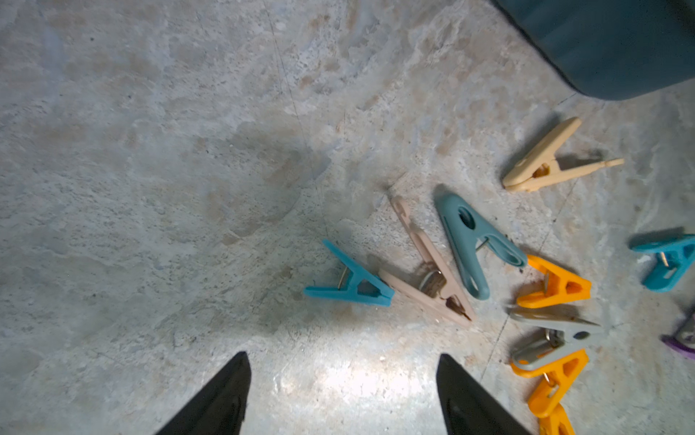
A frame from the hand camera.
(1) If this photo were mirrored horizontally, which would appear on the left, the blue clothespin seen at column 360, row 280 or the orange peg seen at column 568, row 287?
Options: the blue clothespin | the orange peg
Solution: the orange peg
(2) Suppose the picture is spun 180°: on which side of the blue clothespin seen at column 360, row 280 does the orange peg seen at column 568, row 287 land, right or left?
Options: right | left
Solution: left
